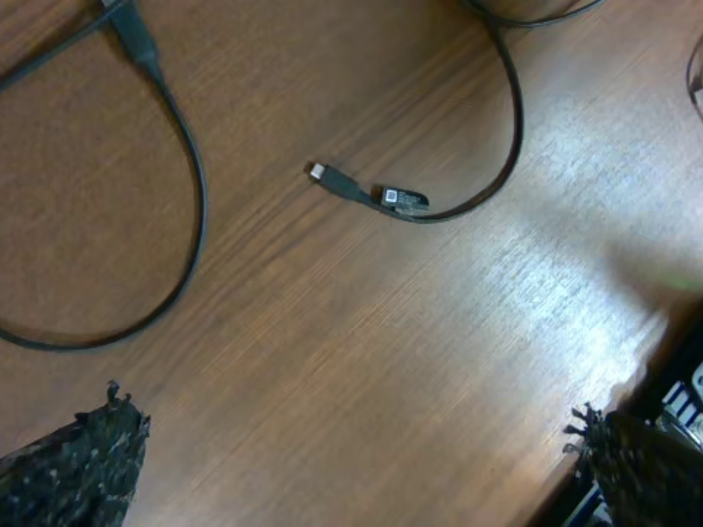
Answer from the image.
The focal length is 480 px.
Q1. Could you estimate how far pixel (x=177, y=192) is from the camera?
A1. 269 millimeters

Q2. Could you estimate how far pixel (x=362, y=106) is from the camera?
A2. 295 millimeters

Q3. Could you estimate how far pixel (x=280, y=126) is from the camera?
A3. 281 millimeters

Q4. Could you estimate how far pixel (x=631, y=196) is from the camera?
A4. 380 millimeters

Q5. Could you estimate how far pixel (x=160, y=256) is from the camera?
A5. 271 millimeters

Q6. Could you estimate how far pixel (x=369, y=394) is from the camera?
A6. 328 millimeters

